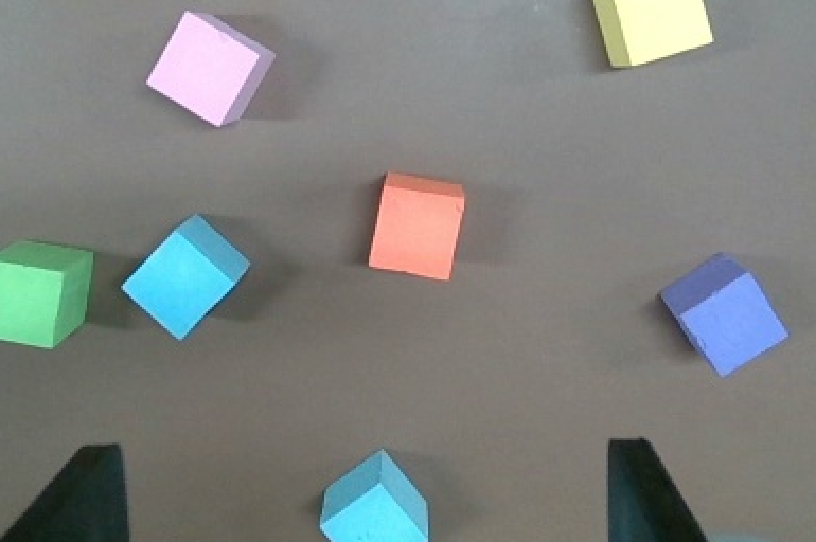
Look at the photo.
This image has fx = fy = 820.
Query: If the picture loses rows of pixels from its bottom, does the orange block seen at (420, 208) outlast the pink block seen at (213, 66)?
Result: no
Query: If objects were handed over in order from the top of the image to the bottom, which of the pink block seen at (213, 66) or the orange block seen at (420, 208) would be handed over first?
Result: the pink block
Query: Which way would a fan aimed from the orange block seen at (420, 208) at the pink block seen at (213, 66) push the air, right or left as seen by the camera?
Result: left
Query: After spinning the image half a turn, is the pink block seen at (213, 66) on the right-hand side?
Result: yes
